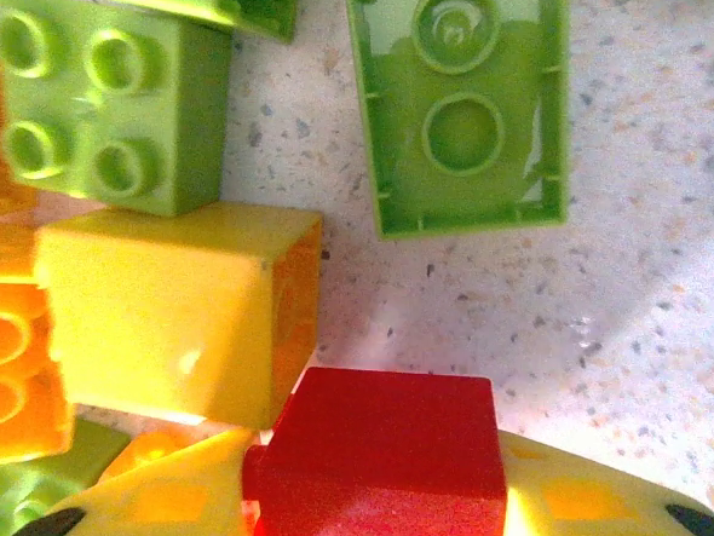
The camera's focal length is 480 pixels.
### What is the depth value of the surface at (11, 526)? Round it. Tell me briefly.
Around 11 cm.

### What's the range from the camera to the surface at (621, 184)? Round it. Tell me briefly.
Approximately 9 cm.

### What's the distance between the red brick at (381, 451) and the surface at (11, 526)? Round it. Tell me briefly.
Somewhere around 10 cm.

### Report the depth value at the yellow brick at (171, 315). Round it. Tell me briefly.
Roughly 7 cm.

### depth of the red brick at (381, 451)
Round it. Tell me briefly.
Maybe 8 cm.

### How far from the yellow brick at (171, 315) is the surface at (621, 184)? Round it. Answer in a sentence.
It comes to 8 cm.

